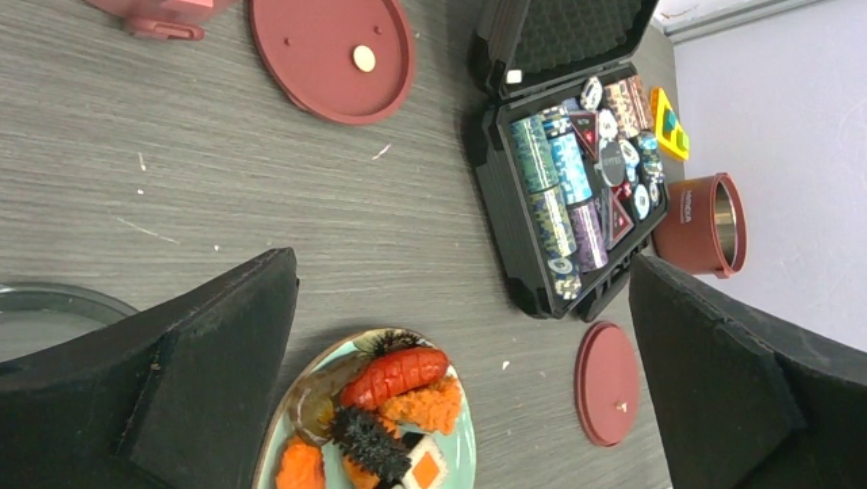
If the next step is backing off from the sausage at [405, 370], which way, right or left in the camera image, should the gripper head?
right
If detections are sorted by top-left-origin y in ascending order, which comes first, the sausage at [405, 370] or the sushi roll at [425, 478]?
the sausage
